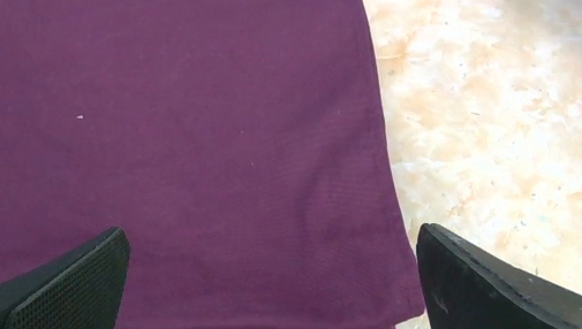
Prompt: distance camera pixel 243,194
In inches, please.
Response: Depth: 13 inches.

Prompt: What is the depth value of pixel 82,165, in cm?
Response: About 34 centimetres.

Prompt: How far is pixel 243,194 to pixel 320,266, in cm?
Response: Roughly 7 centimetres.

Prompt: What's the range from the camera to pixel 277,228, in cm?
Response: Its depth is about 31 centimetres.

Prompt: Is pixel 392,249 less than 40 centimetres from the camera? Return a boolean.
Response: true

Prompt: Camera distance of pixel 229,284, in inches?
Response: Approximately 11 inches.

